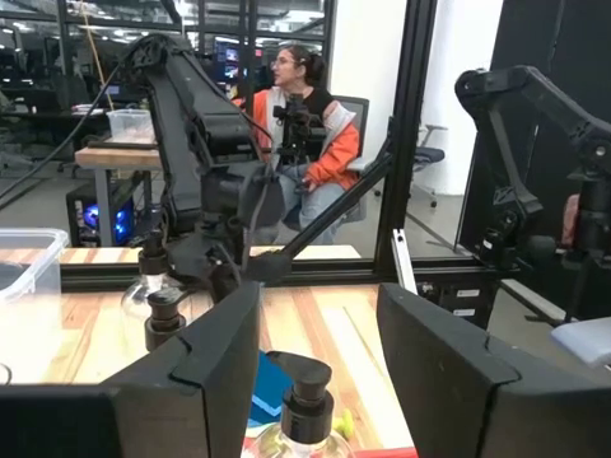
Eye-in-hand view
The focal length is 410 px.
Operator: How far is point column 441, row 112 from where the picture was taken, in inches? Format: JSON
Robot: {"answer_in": 155.0}
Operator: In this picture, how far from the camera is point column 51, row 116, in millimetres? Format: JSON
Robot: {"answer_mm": 3968}
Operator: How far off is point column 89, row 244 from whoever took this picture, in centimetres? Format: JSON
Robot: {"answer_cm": 228.2}
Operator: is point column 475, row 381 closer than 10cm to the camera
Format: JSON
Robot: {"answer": true}
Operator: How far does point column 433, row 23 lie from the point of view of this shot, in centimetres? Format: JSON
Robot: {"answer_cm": 63.8}
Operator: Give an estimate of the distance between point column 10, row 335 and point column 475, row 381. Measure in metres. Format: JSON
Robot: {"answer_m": 0.464}
